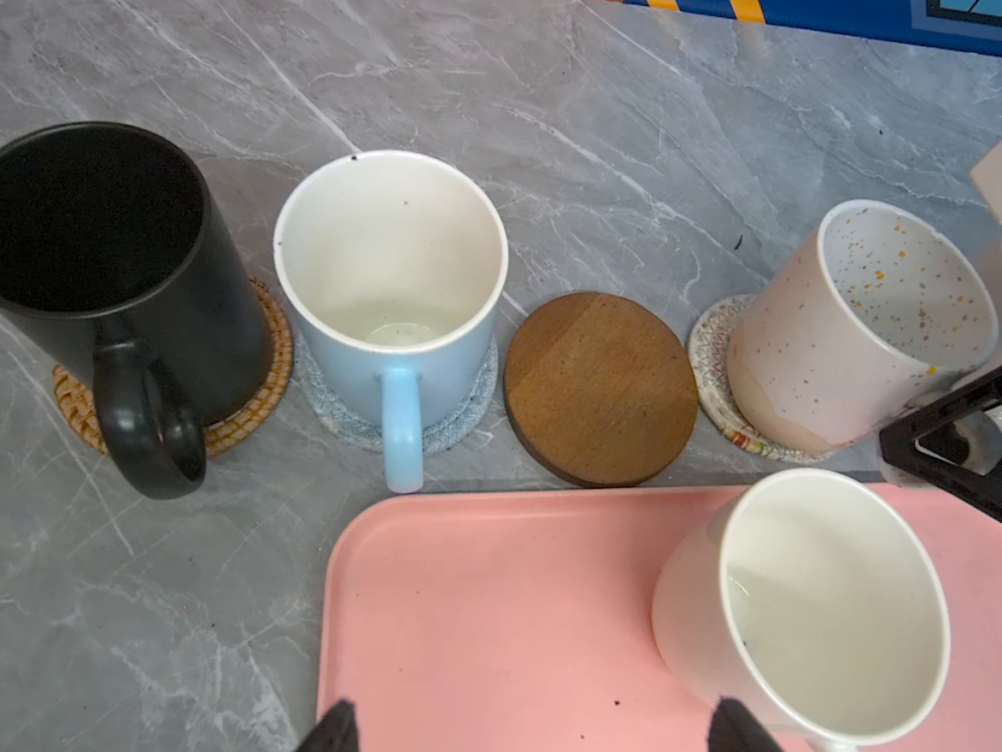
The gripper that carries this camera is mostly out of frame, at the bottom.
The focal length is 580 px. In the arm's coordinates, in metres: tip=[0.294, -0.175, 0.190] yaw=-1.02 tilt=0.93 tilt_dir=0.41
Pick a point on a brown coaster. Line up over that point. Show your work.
Brown coaster: pixel (599, 388)
Where the gripper would land: (455, 720)
Gap right in the picture ≈ 0.069 m
Gap up in the picture ≈ 0.150 m
Picture right, in the arm's axes = (cos(yaw), sin(yaw)) = (cos(-1.02), sin(-1.02)) = (0.523, -0.852)
Picture up, in the arm's axes = (-sin(yaw), cos(yaw)) = (0.852, 0.523)
Move = gap right · picture right + gap up · picture up = 0.069 · (0.523, -0.852) + 0.150 · (0.852, 0.523) = (0.164, 0.020) m
Goal = tip + move = (0.294, -0.175) + (0.164, 0.020) = (0.458, -0.155) m
Length of the move = √(0.164² + 0.020²) = 0.165 m
Lined up before the move (within 0.02 m)? 0.165 ≥ 0.02, so no
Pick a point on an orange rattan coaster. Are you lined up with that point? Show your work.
Orange rattan coaster: pixel (244, 420)
Where the gripper would land: (455, 720)
Gap right in the picture ≈ -0.109 m
Gap up in the picture ≈ 0.123 m
Picture right, in the arm's axes = (cos(yaw), sin(yaw)) = (cos(-1.02), sin(-1.02)) = (0.523, -0.852)
Picture up, in the arm's axes = (-sin(yaw), cos(yaw)) = (0.852, 0.523)
Move = gap right · picture right + gap up · picture up = -0.109 · (0.523, -0.852) + 0.123 · (0.852, 0.523) = (0.048, 0.157) m
Goal = tip + move = (0.294, -0.175) + (0.048, 0.157) = (0.342, -0.018) m
Length of the move = √(0.048² + 0.157²) = 0.164 m
Lined up (within 0.02 m)? 0.164 ≥ 0.02, so no
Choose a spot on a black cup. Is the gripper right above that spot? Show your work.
Black cup: pixel (93, 260)
Where the gripper would land: (455, 720)
Gap right in the picture ≈ -0.169 m
Gap up in the picture ≈ 0.170 m
Picture right, in the arm's axes = (cos(yaw), sin(yaw)) = (cos(-1.02), sin(-1.02)) = (0.523, -0.852)
Picture up, in the arm's axes = (-sin(yaw), cos(yaw)) = (0.852, 0.523)
Move = gap right · picture right + gap up · picture up = -0.169 · (0.523, -0.852) + 0.170 · (0.852, 0.523) = (0.056, 0.233) m
Goal = tip + move = (0.294, -0.175) + (0.056, 0.233) = (0.350, 0.058) m
Length of the move = √(0.056² + 0.233²) = 0.240 m
Lined up (within 0.02 m)? 0.240 ≥ 0.02, so no
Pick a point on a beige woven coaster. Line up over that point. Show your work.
Beige woven coaster: pixel (714, 349)
Where the gripper would land: (455, 720)
Gap right in the picture ≈ 0.140 m
Gap up in the picture ≈ 0.180 m
Picture right, in the arm's axes = (cos(yaw), sin(yaw)) = (cos(-1.02), sin(-1.02)) = (0.523, -0.852)
Picture up, in the arm's axes = (-sin(yaw), cos(yaw)) = (0.852, 0.523)
Move = gap right · picture right + gap up · picture up = 0.140 · (0.523, -0.852) + 0.180 · (0.852, 0.523) = (0.227, -0.025) m
Goal = tip + move = (0.294, -0.175) + (0.227, -0.025) = (0.521, -0.200) m
Length of the move = √(0.227² + (-0.025)²) = 0.228 m
Lined up before the move (within 0.02 m)? 0.228 ≥ 0.02, so no
